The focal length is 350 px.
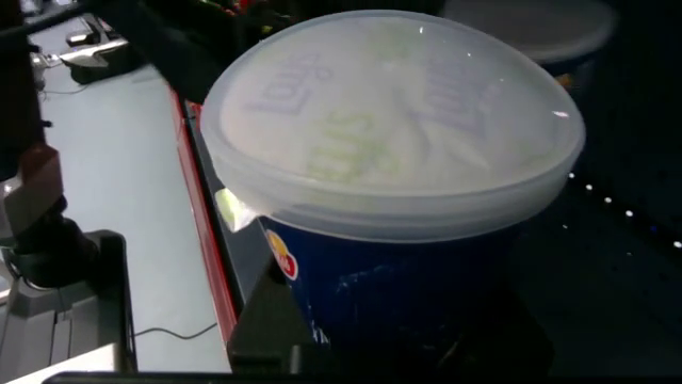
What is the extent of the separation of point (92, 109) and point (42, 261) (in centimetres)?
242.8

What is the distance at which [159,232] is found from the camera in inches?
62.73

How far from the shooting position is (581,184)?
0.309 metres

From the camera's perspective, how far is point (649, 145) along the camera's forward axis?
25.7 cm

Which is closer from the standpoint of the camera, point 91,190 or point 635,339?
point 635,339

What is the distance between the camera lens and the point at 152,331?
1.299 metres

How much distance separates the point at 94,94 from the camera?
8.331 ft

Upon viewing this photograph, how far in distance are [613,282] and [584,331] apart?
0.183ft

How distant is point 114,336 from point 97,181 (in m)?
1.760

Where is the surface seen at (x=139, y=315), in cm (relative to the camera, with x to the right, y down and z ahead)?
(-76.8, 47.6, 133.4)

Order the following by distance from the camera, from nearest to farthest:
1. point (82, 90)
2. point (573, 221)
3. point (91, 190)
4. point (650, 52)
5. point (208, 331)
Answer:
point (650, 52) → point (573, 221) → point (208, 331) → point (91, 190) → point (82, 90)

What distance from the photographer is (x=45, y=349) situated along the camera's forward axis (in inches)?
17.39

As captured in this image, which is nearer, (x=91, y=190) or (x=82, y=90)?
(x=91, y=190)

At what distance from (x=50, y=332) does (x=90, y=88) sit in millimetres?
2797

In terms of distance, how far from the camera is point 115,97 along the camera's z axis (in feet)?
8.064

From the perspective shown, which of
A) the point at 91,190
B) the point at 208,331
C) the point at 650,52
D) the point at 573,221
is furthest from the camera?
the point at 91,190

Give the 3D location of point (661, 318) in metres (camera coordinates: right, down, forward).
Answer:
(0.251, 0.099, 0.270)

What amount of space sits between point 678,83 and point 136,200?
1967 millimetres

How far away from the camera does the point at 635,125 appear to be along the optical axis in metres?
0.261

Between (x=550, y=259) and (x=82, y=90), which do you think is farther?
(x=82, y=90)

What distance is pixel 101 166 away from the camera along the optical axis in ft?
6.436

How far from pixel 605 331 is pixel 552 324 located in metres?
0.038

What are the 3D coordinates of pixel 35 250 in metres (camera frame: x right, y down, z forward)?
(-0.398, 0.077, 0.454)
